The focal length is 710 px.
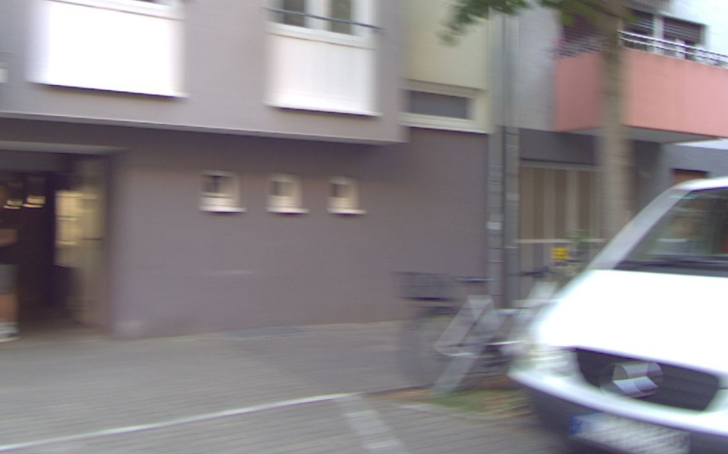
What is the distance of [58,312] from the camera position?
9.39 m

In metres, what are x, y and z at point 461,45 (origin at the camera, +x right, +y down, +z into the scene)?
(1.42, -2.57, 10.63)

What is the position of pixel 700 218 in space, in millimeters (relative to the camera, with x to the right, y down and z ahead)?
(2555, -70, 5719)

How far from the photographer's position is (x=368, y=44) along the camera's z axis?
8994 mm

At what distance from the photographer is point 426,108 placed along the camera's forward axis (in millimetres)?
10537

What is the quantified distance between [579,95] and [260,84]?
17.9 ft

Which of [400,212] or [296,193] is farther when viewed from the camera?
[400,212]

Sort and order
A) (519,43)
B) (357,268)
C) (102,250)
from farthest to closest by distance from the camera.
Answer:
1. (519,43)
2. (357,268)
3. (102,250)

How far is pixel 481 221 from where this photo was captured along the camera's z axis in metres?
10.9

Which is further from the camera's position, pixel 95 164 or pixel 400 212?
pixel 400 212

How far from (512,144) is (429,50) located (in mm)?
2105

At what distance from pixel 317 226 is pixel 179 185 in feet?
6.33

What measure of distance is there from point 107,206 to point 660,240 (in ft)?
19.3

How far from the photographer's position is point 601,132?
22.3 ft

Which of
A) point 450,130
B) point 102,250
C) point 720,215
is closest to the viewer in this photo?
point 720,215

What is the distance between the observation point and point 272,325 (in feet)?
28.1

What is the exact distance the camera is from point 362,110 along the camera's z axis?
8938 millimetres

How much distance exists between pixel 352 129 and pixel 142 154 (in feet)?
8.50

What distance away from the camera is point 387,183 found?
985cm

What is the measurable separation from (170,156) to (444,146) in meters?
4.22

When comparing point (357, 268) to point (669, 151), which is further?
point (669, 151)

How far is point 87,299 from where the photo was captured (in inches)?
346

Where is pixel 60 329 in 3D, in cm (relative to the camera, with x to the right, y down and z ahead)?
(-356, 116, 808)
